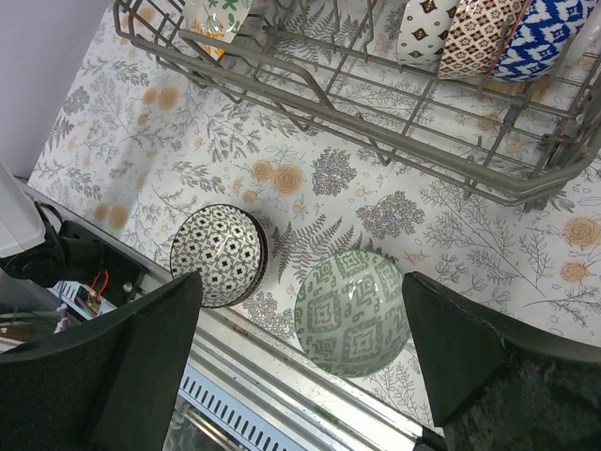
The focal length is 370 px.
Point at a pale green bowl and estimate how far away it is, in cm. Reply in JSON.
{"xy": [350, 312], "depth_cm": 38.6}
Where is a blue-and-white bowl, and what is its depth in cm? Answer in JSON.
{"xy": [549, 33], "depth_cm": 27.1}
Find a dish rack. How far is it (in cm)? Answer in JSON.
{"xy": [441, 155], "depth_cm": 26.0}
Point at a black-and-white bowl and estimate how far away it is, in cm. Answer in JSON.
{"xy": [218, 256], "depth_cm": 41.1}
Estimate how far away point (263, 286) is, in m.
0.456
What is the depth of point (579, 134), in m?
0.343
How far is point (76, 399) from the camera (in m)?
0.068
